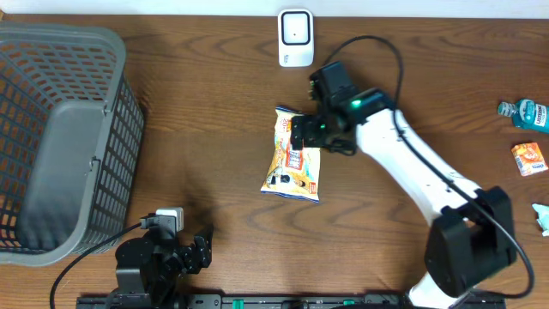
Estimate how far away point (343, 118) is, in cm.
58.4
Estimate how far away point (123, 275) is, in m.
0.567
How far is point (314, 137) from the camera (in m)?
0.745
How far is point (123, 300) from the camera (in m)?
0.595
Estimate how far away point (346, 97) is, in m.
0.637
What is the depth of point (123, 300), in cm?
59.5
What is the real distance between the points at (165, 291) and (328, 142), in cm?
38.6
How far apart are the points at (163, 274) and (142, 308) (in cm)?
6.6
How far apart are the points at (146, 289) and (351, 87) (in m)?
0.451
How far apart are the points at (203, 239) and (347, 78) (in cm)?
37.8
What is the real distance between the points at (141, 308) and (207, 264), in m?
0.150
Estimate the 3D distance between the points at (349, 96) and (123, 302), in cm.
47.7
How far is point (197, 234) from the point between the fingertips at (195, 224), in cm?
8.3
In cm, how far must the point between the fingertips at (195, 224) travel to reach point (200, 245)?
8.9
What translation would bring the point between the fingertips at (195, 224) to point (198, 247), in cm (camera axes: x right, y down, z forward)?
2.3, 2.8, -8.1
